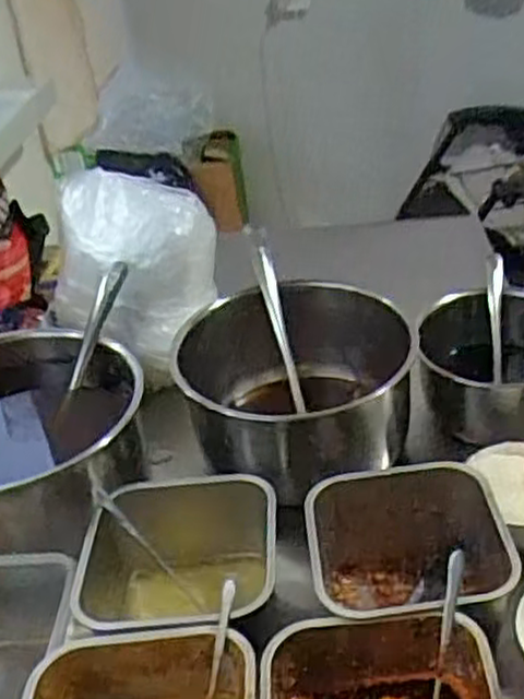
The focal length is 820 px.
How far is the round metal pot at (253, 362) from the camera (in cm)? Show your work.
Opposite edges: (172, 376), (409, 376)
True size ≈ 26.0 cm
Apparent size = 409 - 172 = 237 px
Depth = focal length · true size / apparent size = 820 · 26.0 / 237 = 90.0 cm
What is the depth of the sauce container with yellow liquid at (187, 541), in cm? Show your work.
Opposite edges: (79, 553), (275, 552)
True size ≈ 16.7 cm
Apparent size = √((275 - 79)² + (553 - 552)²) = 196 px
Depth = focal length · true size / apparent size = 820 · 16.7 / 196 = 69.9 cm
